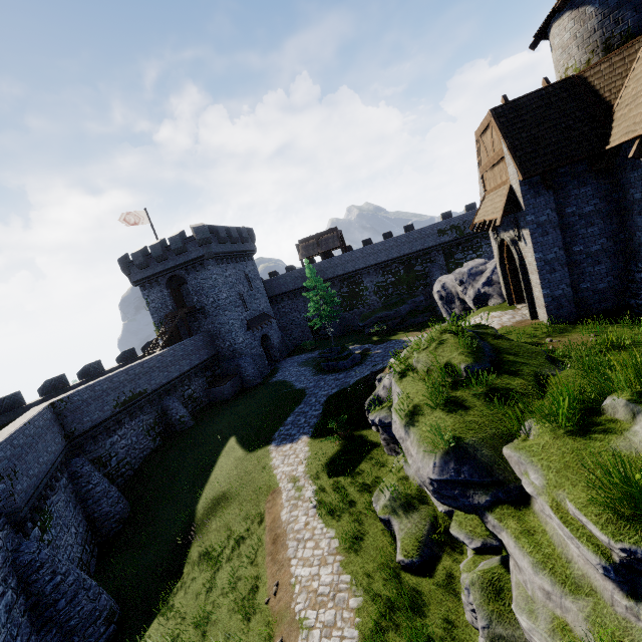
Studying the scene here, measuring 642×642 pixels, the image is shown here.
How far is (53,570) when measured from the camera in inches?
484

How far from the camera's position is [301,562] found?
10875 millimetres

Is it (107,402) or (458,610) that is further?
(107,402)

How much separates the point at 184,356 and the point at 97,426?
31.8 ft

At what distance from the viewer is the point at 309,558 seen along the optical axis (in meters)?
10.9

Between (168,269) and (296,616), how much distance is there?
3200cm

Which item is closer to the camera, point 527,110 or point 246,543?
point 527,110

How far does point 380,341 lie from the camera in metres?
33.8

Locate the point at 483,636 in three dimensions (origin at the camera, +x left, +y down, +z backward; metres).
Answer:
(-3.11, 6.06, -6.16)

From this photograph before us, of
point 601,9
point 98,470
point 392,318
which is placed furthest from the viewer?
point 392,318

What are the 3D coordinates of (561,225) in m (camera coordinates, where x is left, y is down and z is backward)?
(-9.26, -3.69, -12.37)

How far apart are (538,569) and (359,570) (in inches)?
247

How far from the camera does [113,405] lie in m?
22.7

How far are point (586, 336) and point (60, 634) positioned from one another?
71.5ft

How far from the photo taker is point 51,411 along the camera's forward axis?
61.7 ft

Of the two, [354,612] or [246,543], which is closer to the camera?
[354,612]

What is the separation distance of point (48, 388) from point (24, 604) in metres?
15.8

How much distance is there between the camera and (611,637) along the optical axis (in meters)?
3.88

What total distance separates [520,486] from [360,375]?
56.2 feet

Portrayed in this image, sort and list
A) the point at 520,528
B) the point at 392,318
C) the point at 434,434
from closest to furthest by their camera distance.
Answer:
the point at 520,528 → the point at 434,434 → the point at 392,318

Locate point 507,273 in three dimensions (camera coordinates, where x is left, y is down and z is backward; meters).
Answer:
(-10.02, -2.57, -17.28)

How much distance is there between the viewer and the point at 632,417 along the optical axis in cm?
555

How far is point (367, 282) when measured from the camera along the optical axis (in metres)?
43.3
